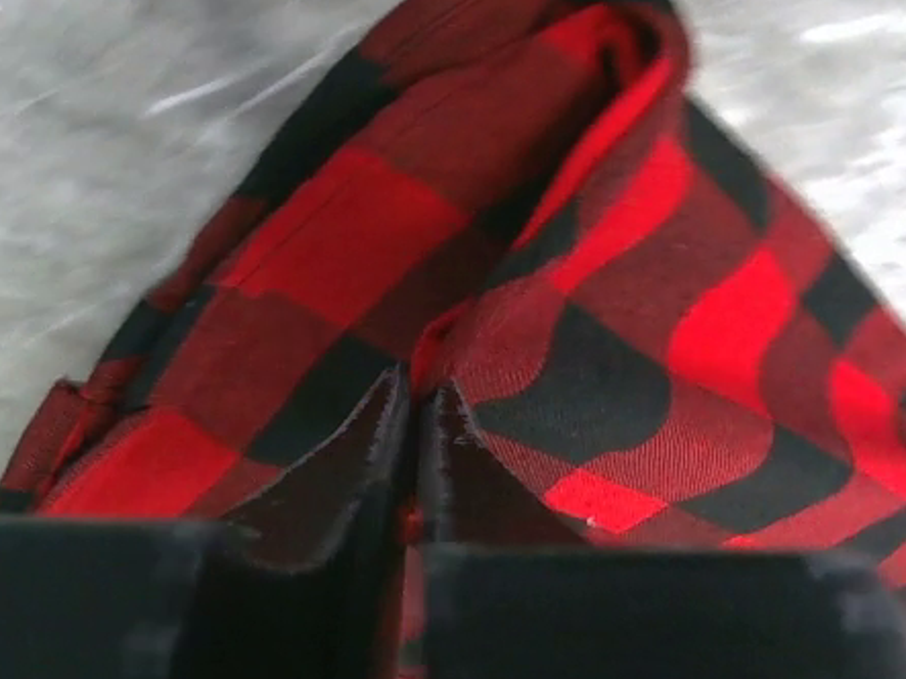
Q: depth from camera for the plaid shirt at pixel (500,207)
Answer in a sentence.
A: Seen from the camera, the plaid shirt at pixel (500,207) lies at a depth of 17.7 centimetres.
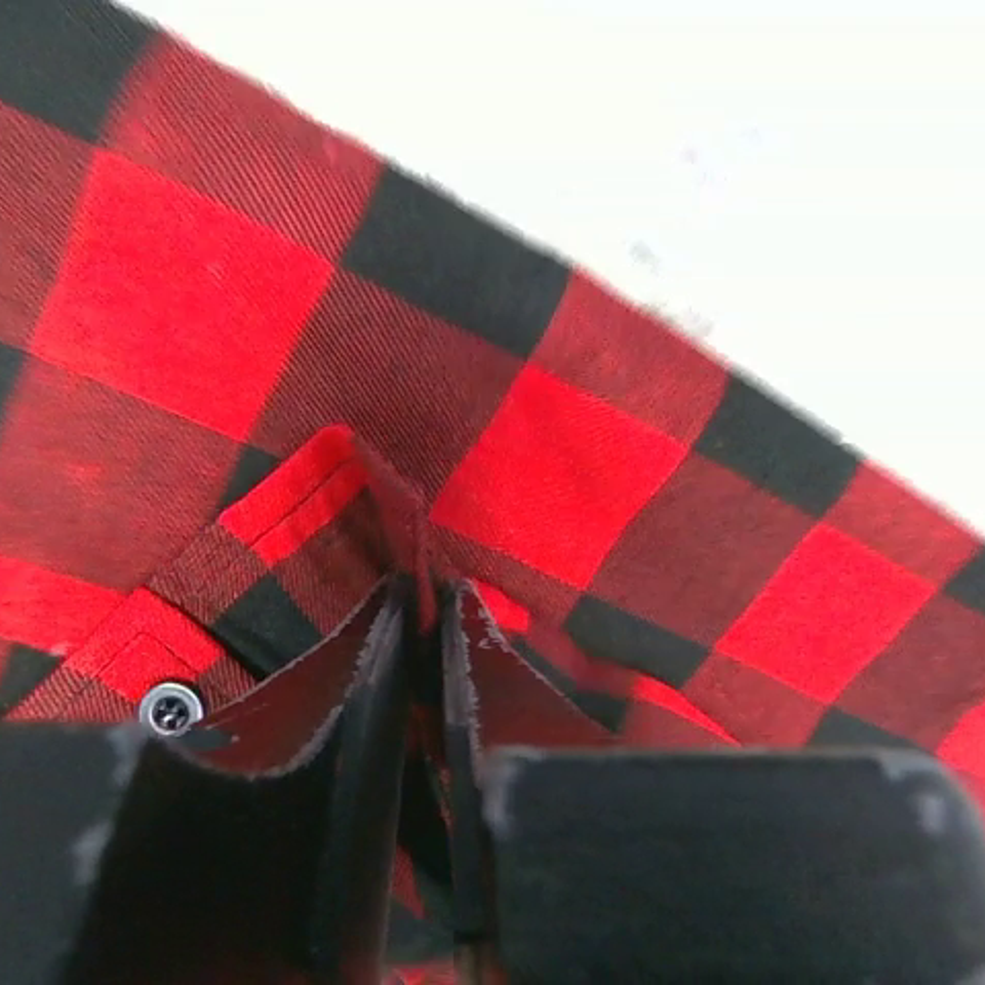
Q: depth from camera for the plaid shirt at pixel (167,370)
Answer in a sentence.
A: Seen from the camera, the plaid shirt at pixel (167,370) lies at a depth of 14.3 centimetres.
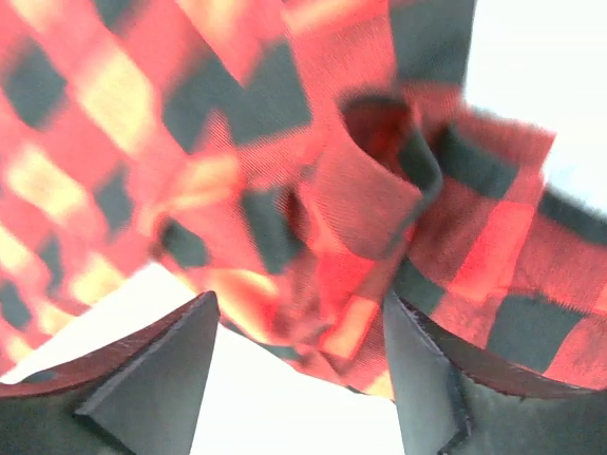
Q: depth from camera for the plaid shirt at pixel (249,145)
Answer in a sentence.
A: Seen from the camera, the plaid shirt at pixel (249,145) lies at a depth of 19.4 centimetres.
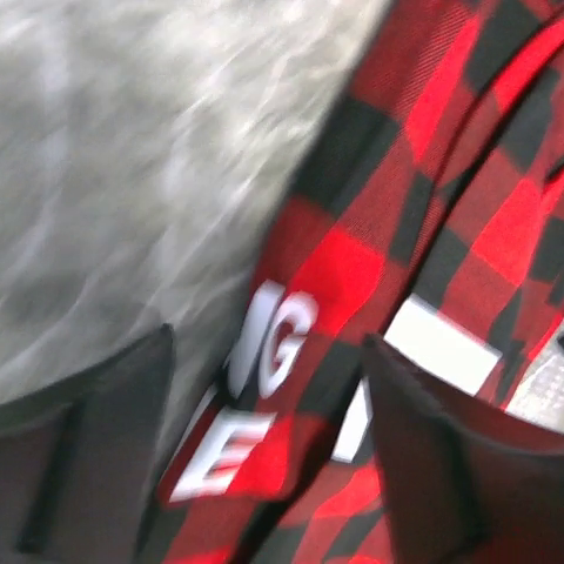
Q: depth from camera for the plaid shirt at pixel (494,126)
Answer in a sentence.
A: Seen from the camera, the plaid shirt at pixel (494,126) lies at a depth of 19.2 centimetres.
